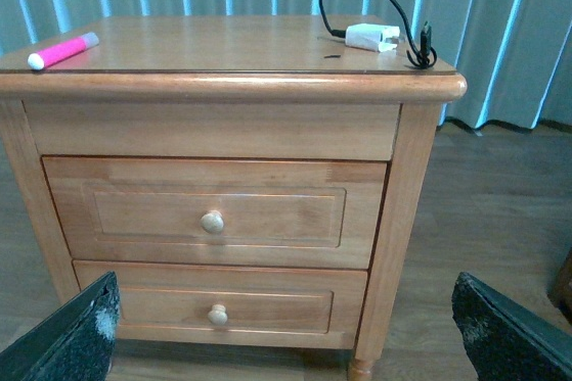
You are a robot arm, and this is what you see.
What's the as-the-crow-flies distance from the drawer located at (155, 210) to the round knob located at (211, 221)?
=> About 7.0 centimeters.
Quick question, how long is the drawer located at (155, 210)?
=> Maybe 36.7 centimeters.
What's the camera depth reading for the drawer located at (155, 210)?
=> Close to 46.9 centimeters.
